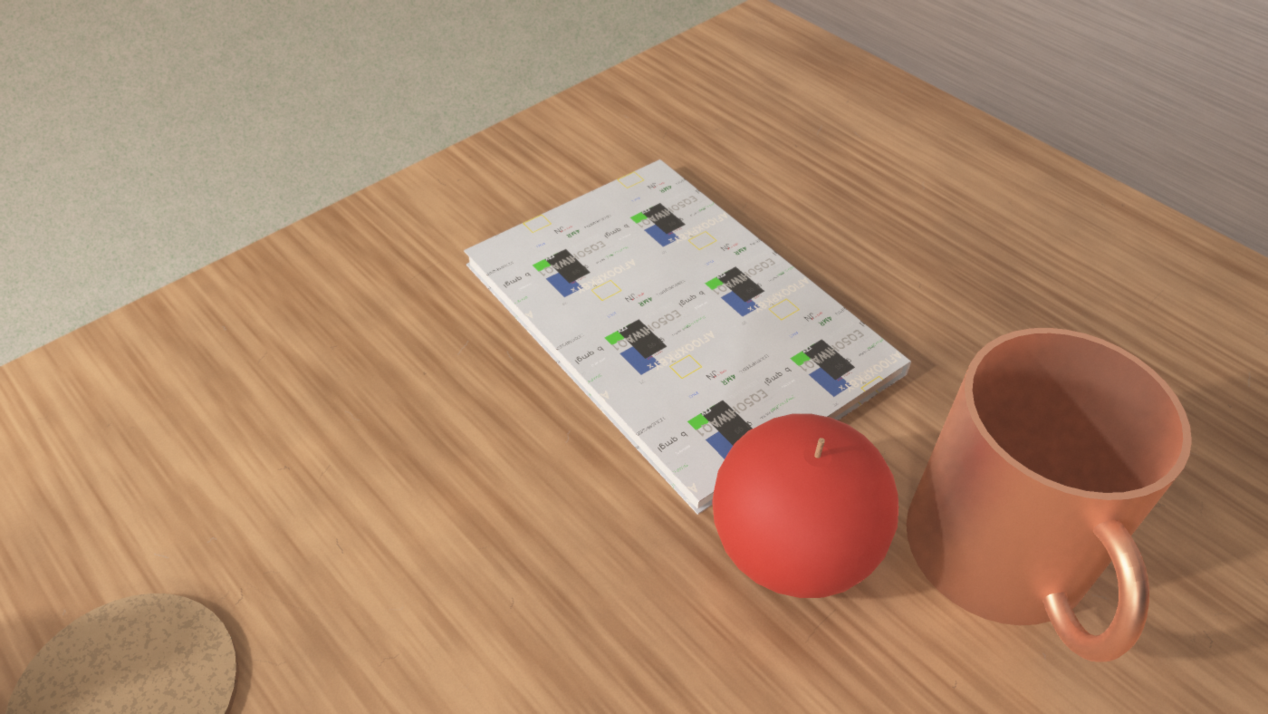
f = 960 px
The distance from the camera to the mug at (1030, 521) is 36.3cm.
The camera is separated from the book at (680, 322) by 51.8cm.
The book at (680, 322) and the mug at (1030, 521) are 21.5cm apart.
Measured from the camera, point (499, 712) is 38.9cm away.
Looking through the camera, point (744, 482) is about 39.1cm away.
